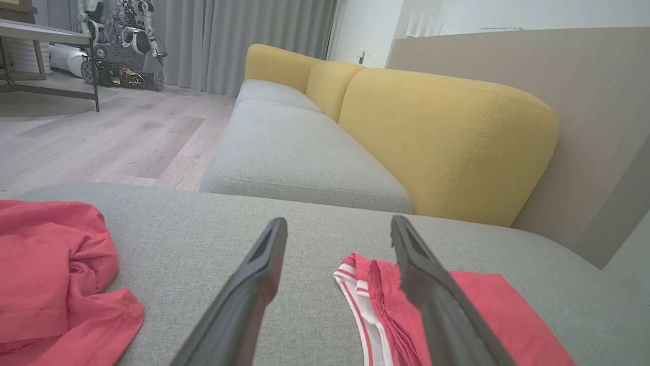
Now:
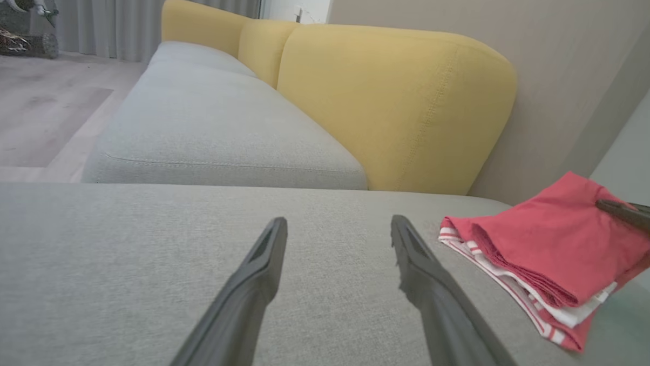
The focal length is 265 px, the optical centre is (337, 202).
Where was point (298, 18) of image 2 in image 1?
[361, 60]
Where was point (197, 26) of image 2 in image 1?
[274, 66]
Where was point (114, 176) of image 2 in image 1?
[226, 189]
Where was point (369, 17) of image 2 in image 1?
[425, 61]
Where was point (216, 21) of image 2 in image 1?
[290, 62]
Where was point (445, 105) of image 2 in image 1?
[485, 146]
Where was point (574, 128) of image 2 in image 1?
[616, 170]
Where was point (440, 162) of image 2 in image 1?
[481, 195]
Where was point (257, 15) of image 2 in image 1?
[324, 56]
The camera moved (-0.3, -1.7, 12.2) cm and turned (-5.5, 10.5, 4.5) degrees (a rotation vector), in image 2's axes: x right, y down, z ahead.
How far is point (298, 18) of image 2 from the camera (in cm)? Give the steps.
Match in image 1: (361, 60)
Lens distortion: small
Without the rotation = (361, 60) rotated by (5.5, -10.5, -4.5) degrees = (299, 25)
Shift in y = 25 - 18 = 7 px, too small to triangulate
Depth ≈ 197.8 cm
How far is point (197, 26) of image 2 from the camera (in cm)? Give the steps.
Match in image 1: (274, 66)
Lens distortion: small
Without the rotation = (274, 66) rotated by (5.5, -10.5, -4.5) degrees = (201, 29)
Shift in x = 201 - 197 = 4 px, too small to triangulate
Depth ≈ 217.7 cm
